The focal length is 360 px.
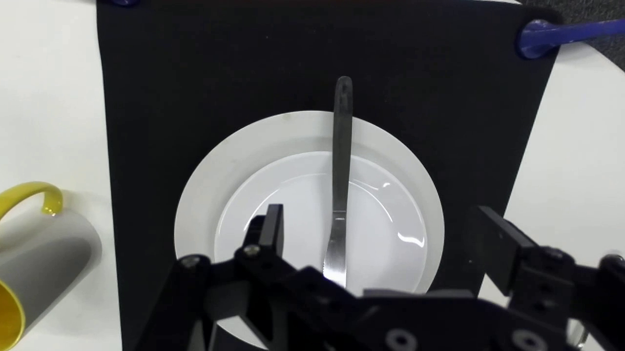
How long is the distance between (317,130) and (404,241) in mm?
129

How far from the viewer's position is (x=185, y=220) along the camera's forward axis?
0.30m

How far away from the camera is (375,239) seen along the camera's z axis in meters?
0.33

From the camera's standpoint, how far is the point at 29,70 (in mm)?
281

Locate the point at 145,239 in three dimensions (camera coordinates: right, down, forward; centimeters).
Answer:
(-15.7, 5.9, 33.4)

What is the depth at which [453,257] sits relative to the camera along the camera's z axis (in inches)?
13.83

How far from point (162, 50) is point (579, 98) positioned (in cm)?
34.2

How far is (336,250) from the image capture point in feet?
1.04

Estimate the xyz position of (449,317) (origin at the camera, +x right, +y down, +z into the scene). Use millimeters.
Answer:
(35, 36, 92)

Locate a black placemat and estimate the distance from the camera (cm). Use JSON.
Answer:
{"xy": [219, 68], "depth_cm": 28.4}

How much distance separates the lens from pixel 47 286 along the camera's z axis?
271 millimetres

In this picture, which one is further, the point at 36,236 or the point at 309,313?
the point at 36,236

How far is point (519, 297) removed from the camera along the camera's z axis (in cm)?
9.2

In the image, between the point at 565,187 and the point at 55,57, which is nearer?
the point at 55,57

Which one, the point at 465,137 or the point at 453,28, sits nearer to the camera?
the point at 453,28

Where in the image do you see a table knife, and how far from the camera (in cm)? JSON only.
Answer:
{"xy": [343, 156], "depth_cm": 28.0}

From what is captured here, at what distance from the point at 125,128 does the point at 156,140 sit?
0.03m

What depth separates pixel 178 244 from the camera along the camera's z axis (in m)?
0.31

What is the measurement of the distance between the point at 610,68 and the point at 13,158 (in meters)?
0.50
